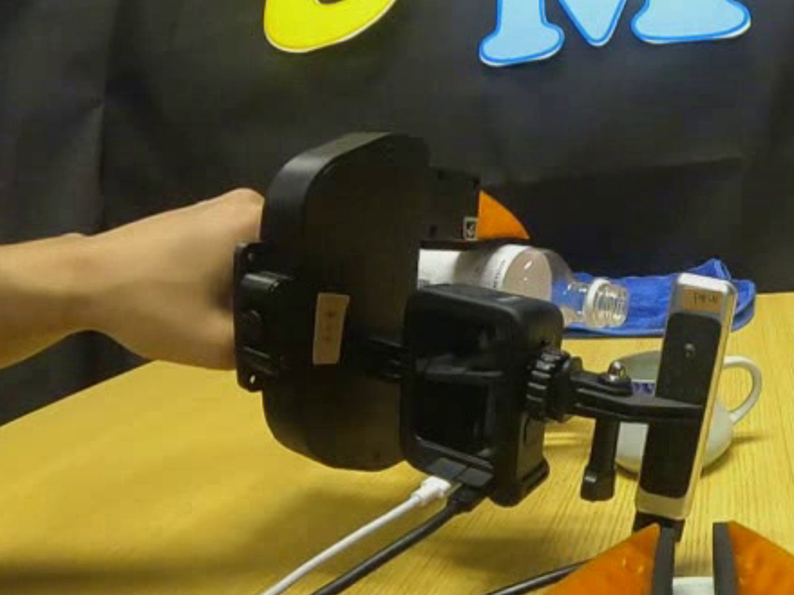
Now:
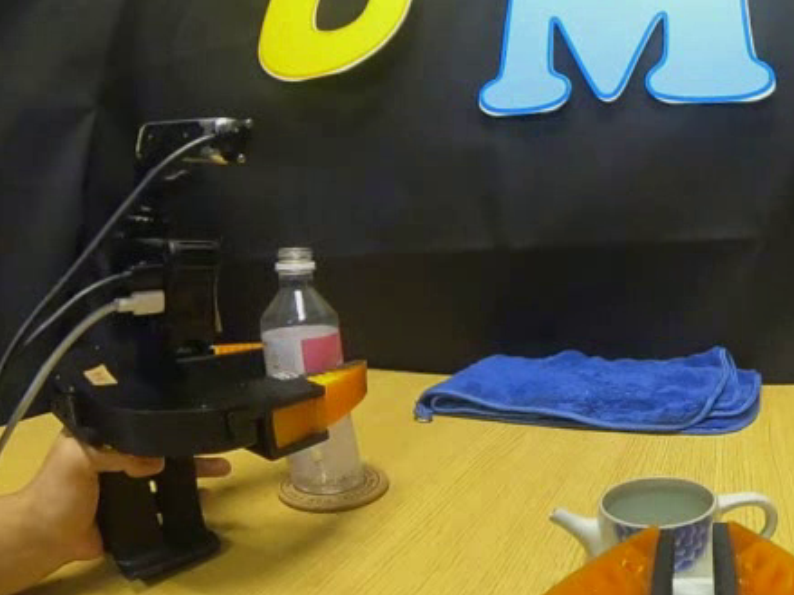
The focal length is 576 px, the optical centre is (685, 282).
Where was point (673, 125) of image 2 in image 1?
[659, 63]
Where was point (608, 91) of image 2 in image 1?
[598, 36]
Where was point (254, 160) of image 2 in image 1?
[269, 127]
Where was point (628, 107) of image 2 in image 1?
[616, 50]
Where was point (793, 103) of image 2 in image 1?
[768, 37]
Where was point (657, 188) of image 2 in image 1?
[648, 121]
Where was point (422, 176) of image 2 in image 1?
[431, 125]
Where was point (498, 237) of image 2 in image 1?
[506, 175]
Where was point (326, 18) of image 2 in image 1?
out of view
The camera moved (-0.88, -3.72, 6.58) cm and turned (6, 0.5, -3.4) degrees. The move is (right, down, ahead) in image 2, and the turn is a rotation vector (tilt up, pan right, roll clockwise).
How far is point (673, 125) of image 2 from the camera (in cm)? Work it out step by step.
Match in image 1: (659, 63)
Lens distortion: too large to triangulate
Estimated depth ≈ 64.5 cm
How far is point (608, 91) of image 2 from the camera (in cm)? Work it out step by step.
Match in image 1: (598, 36)
Lens distortion: too large to triangulate
Estimated depth ≈ 63.9 cm
